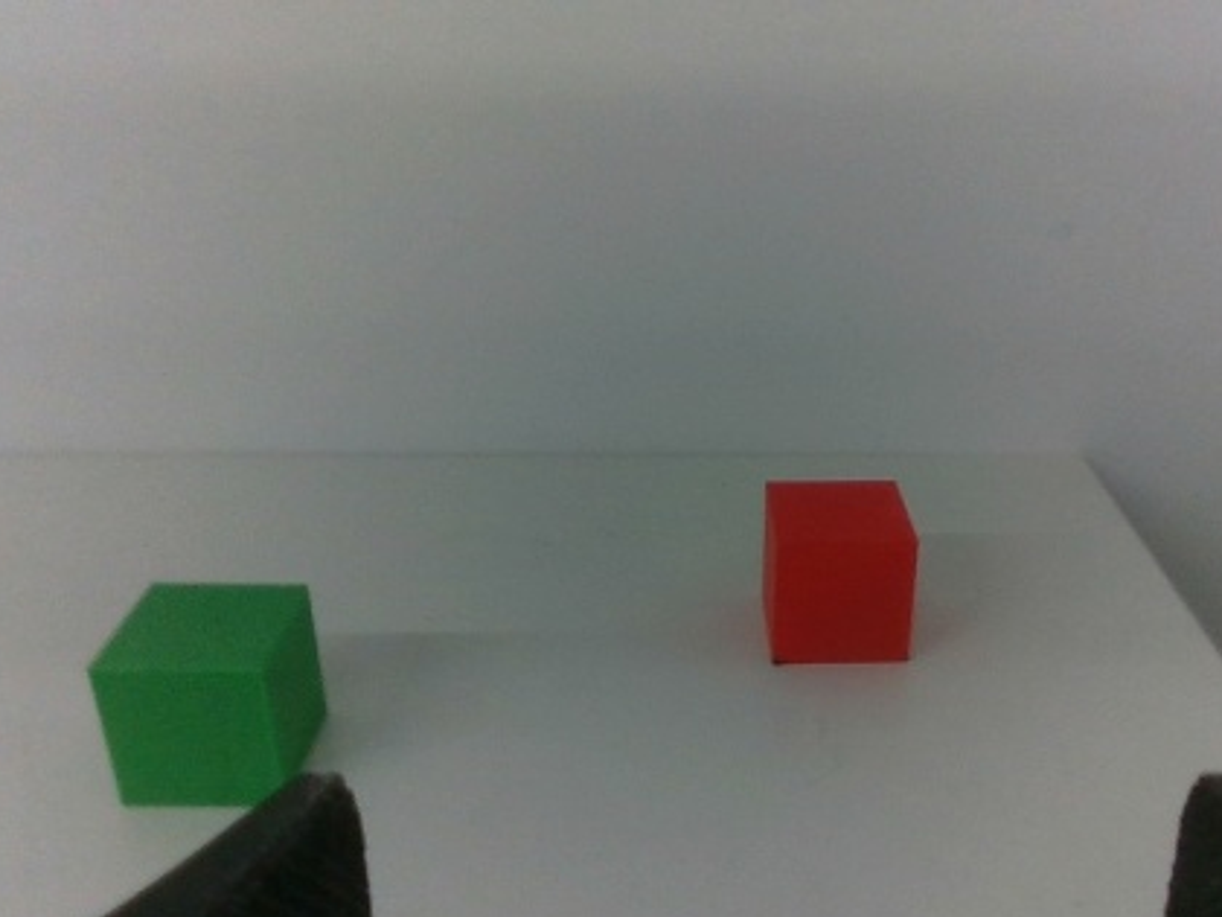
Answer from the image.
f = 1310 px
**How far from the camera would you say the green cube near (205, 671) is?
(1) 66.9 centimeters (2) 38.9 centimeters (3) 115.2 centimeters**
(2) 38.9 centimeters

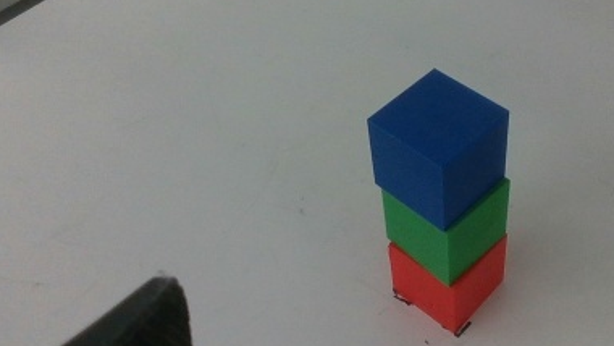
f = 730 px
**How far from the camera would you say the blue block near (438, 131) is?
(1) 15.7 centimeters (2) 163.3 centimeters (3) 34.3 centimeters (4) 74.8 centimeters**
(3) 34.3 centimeters

